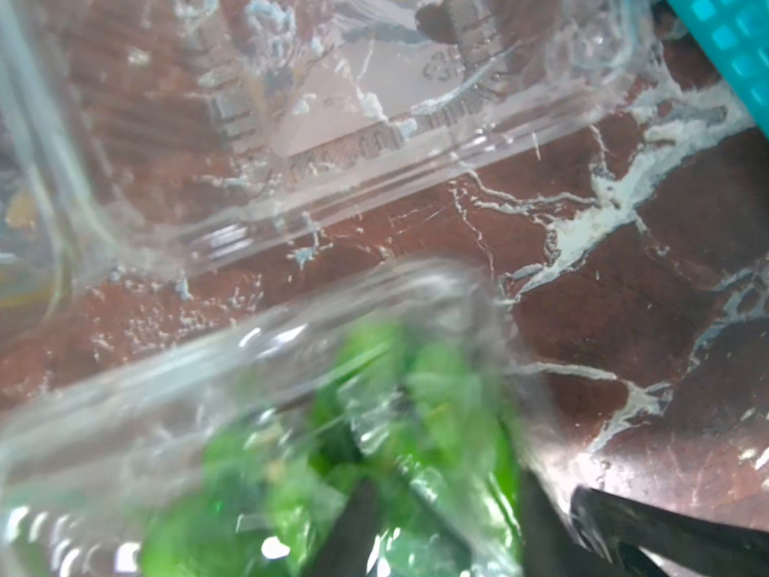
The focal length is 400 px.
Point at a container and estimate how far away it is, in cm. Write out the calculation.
Pixel: (254, 71)
Opposite edges: (7, 93), (624, 93)
Span in pixels = 624 − 7 = 617 px
True span ≈ 21.8 cm
Depth = focal length × true span ÷ span in pixels = 400 × 21.8 ÷ 617 = 14.1 cm
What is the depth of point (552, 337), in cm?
15.0
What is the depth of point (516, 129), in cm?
14.4
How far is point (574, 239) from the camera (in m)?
0.15
